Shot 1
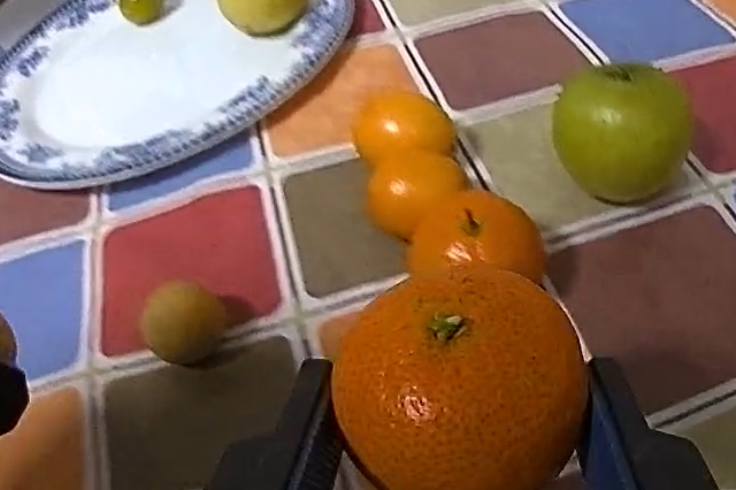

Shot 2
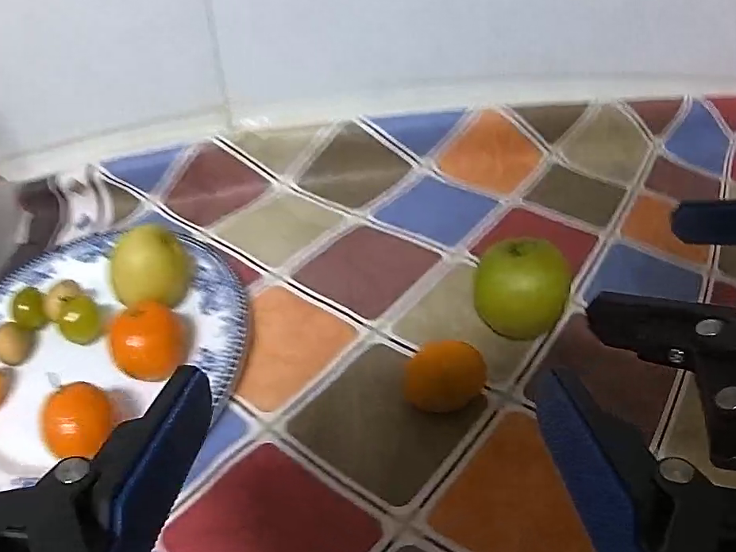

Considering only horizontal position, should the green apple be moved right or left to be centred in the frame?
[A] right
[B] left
B
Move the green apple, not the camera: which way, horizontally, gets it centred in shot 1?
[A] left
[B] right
A
